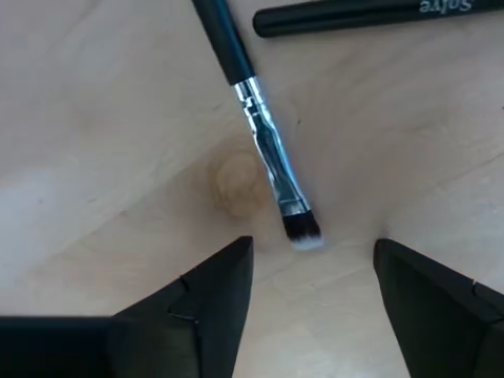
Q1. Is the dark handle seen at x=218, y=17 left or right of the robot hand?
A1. left

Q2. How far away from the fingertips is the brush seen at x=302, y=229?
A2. roughly 0.4 in

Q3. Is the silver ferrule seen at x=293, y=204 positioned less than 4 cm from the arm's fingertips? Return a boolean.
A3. true

